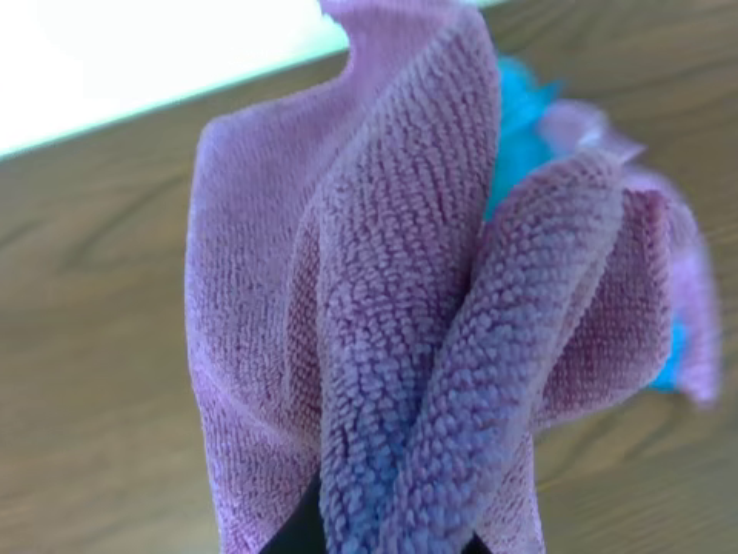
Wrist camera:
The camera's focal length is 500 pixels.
Pixel (114, 273) lies at roughly 37 centimeters from the camera.
Behind pixel (506, 350), at a greater camera distance, sits pixel (169, 279), by 29 centimeters.
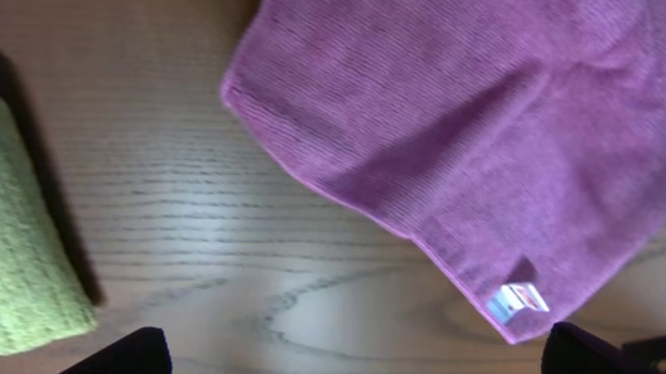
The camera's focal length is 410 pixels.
Pixel (244, 215) lies at roughly 22 centimeters from the camera.
Behind pixel (531, 58), at a greater camera distance, sits pixel (507, 295), by 4 centimeters.
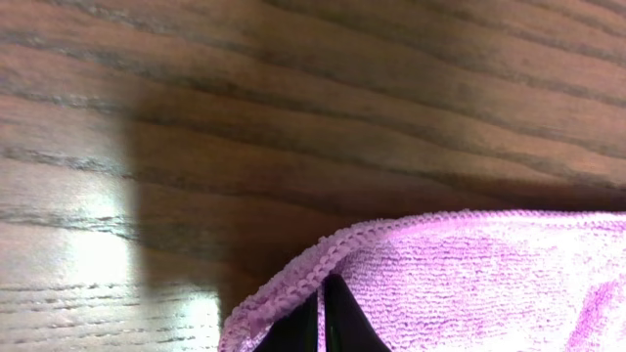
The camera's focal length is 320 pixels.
Pixel (6, 112) lies at roughly 6 centimeters from the camera.
Behind pixel (105, 285), at a greater camera distance, sits pixel (473, 316), by 4 centimeters.
